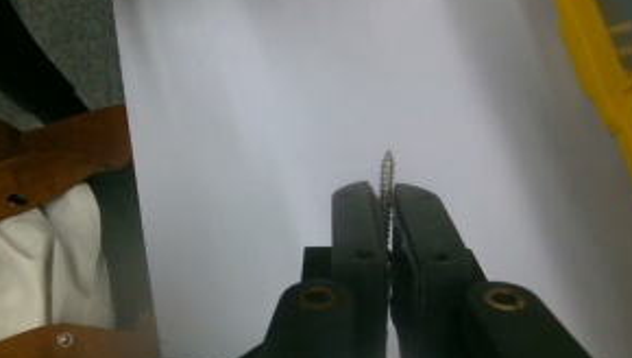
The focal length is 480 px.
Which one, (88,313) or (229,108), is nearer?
(229,108)

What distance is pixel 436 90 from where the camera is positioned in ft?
1.029

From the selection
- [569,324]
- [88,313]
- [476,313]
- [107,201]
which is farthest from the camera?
[107,201]

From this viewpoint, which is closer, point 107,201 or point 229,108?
point 229,108

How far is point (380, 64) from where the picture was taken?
0.324m

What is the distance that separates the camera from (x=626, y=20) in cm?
26.1

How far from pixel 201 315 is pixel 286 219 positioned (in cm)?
7.9

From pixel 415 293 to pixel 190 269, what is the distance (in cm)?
24.8

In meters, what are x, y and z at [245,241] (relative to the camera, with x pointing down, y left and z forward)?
(0.040, 0.045, 0.304)

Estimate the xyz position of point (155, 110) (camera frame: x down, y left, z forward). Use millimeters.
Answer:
(-47, 110, 334)

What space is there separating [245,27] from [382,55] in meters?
0.100

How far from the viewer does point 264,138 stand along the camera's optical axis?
0.320m

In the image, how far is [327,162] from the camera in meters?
0.311

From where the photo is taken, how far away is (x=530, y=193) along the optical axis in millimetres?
289

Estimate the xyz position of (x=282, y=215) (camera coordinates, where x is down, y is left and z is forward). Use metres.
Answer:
(0.023, 0.021, 0.305)

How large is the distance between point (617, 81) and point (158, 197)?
0.296 m

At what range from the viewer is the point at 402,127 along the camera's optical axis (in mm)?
311

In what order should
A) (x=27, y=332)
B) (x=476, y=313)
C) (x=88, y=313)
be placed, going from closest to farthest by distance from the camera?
(x=476, y=313) → (x=27, y=332) → (x=88, y=313)

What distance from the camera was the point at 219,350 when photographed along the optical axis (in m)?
0.289

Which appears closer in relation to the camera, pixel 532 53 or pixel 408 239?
pixel 408 239

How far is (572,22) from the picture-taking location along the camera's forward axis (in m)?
0.292

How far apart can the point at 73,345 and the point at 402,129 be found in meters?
0.274

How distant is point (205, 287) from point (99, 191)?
212 mm
